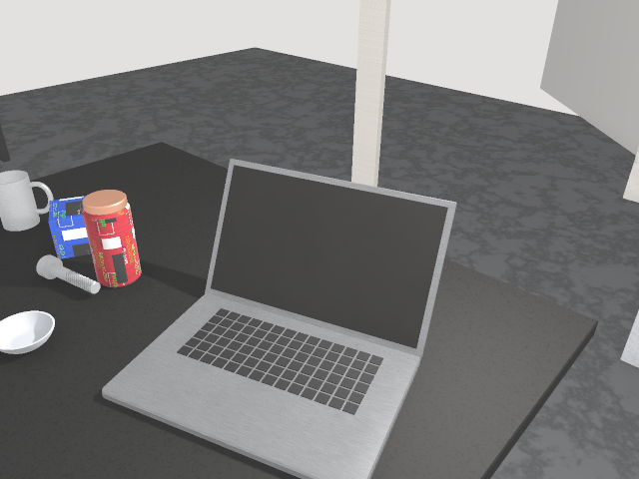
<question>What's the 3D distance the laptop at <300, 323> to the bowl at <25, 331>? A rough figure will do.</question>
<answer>Around 40 centimeters.</answer>
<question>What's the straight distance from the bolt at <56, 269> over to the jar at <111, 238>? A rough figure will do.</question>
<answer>~13 centimeters</answer>
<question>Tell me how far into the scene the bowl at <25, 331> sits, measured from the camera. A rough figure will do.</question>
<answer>Roughly 82 centimeters.</answer>
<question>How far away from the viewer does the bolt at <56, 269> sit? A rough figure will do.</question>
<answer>About 92 centimeters from the camera.</answer>
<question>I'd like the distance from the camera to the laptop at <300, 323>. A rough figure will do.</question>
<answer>It's roughly 83 centimeters from the lens.</answer>
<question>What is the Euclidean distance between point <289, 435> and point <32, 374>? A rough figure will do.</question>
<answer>Straight line: 36 centimeters.</answer>
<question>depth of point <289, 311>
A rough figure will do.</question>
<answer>84 centimeters or so.</answer>
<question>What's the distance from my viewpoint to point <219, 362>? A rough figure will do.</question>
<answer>75 centimeters or so.</answer>
